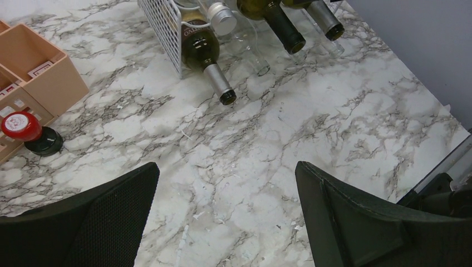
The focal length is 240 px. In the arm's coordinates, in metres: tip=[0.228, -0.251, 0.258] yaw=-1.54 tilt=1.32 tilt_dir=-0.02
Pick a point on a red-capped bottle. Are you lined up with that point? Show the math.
Red-capped bottle: at (21, 127)
Going straight down, the gripper lands at: (198, 216)
Offset right in the picture ≈ -0.225 m
Offset up in the picture ≈ 0.089 m
Picture right, in the arm's axes = (cos(yaw), sin(yaw)) = (cos(-1.54), sin(-1.54)) = (0.031, -1.000)
Picture up, in the arm's axes = (-sin(yaw), cos(yaw)) = (1.000, 0.031)
Move = offset right × picture right + offset up × picture up = -0.225 × (0.031, -1.000) + 0.089 × (1.000, 0.031) = (0.082, 0.228) m
Goal = tip + move = (0.228, -0.251) + (0.082, 0.228) = (0.310, -0.023) m
Distance to move = √(0.082² + 0.228²) = 0.242 m
Lined up (within 0.02 m)? 0.242 ≥ 0.02, so no
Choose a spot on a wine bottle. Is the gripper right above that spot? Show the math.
Wine bottle: at (327, 25)
Going straight down, the gripper lands at: (198, 216)
Offset right in the picture ≈ 0.175 m
Offset up in the picture ≈ 0.279 m
Picture right, in the arm's axes = (cos(yaw), sin(yaw)) = (cos(-1.54), sin(-1.54)) = (0.031, -1.000)
Picture up, in the arm's axes = (-sin(yaw), cos(yaw)) = (1.000, 0.031)
Move = offset right × picture right + offset up × picture up = 0.175 × (0.031, -1.000) + 0.279 × (1.000, 0.031) = (0.284, -0.166) m
Goal = tip + move = (0.228, -0.251) + (0.284, -0.166) = (0.512, -0.417) m
Distance to move = √(0.284² + (-0.166)²) = 0.329 m
Lined up (within 0.02 m)? 0.329 ≥ 0.02, so no
